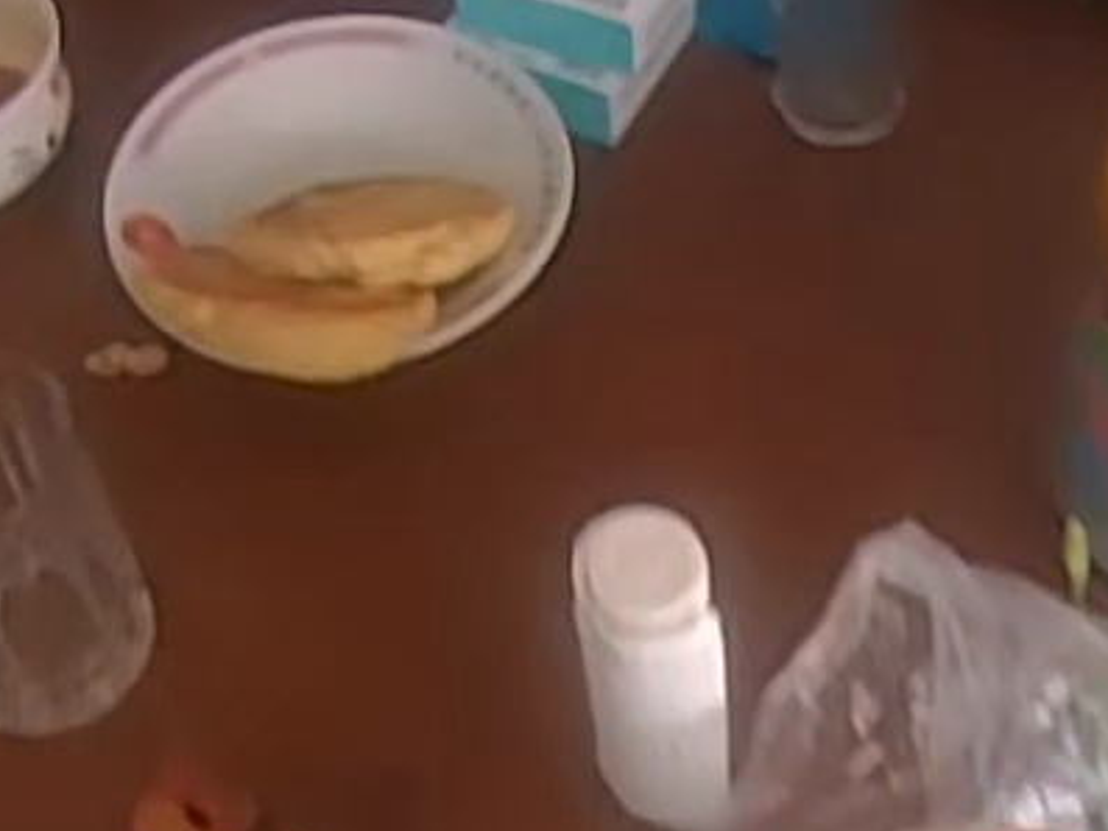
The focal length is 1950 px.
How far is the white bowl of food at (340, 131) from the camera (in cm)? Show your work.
Edges: (103, 197), (574, 197)
True size ≈ 20.2 cm
Size in the image = 574 - 103 = 471 px
Depth = focal length × true size / size in the image = 1950 × 20.2 / 471 = 83.6 cm
